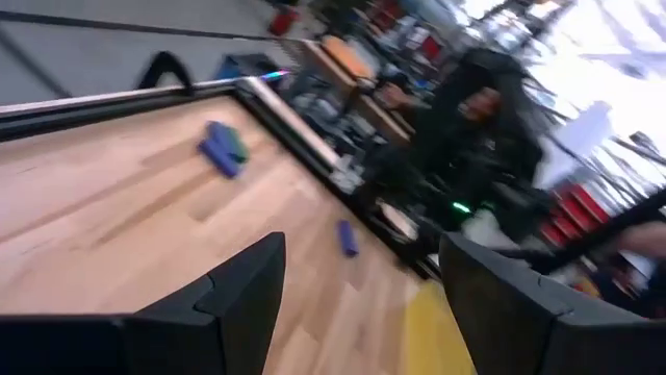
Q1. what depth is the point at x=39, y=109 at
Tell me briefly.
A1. The depth of the point at x=39, y=109 is 36.2 cm.

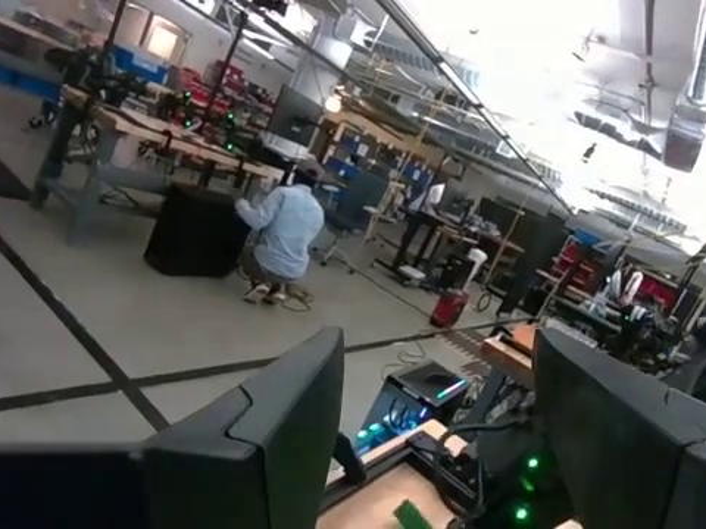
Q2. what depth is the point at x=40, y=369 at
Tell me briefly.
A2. The depth of the point at x=40, y=369 is 192.5 cm.

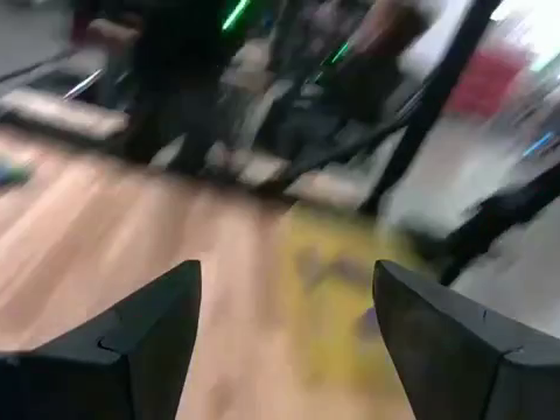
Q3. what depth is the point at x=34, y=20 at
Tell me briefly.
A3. The depth of the point at x=34, y=20 is 418.5 cm.

